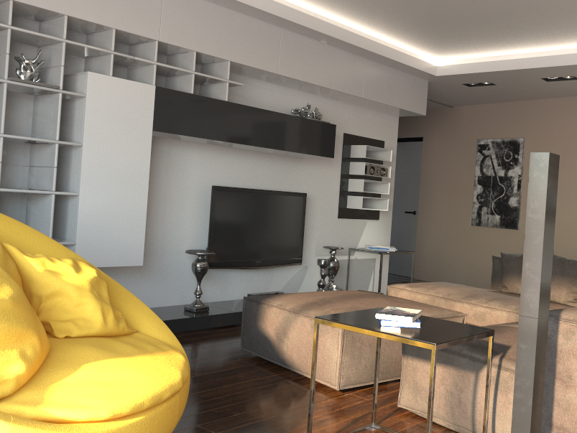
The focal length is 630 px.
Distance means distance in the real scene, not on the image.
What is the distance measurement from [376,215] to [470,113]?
2.40 m

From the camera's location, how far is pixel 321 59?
579cm

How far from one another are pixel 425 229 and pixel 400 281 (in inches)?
35.3

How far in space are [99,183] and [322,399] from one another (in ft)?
7.01

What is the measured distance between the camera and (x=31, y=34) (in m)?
4.08

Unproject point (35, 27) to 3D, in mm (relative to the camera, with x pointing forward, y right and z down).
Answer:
(4441, -1646, -1249)

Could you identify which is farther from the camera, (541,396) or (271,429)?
(271,429)

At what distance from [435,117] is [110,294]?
6771 mm

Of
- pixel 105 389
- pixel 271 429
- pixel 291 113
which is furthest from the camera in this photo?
pixel 291 113

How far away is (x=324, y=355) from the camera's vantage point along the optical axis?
3509 mm

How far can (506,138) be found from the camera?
7840 millimetres

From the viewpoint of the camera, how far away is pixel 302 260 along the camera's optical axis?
614cm

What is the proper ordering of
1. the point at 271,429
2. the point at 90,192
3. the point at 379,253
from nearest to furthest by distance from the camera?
the point at 271,429 < the point at 90,192 < the point at 379,253

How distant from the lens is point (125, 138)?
14.9ft

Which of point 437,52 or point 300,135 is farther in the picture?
point 437,52

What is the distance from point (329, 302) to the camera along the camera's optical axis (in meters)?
3.89

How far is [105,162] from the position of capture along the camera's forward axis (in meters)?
4.45

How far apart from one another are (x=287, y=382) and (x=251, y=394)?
303mm

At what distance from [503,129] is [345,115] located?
8.27ft

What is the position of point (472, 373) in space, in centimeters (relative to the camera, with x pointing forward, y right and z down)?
(279, 83, 71)

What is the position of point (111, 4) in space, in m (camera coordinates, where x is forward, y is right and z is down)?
(4.39, -1.16, -1.41)

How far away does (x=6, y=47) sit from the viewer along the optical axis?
3.99 meters

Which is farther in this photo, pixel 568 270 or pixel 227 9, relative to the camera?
pixel 227 9
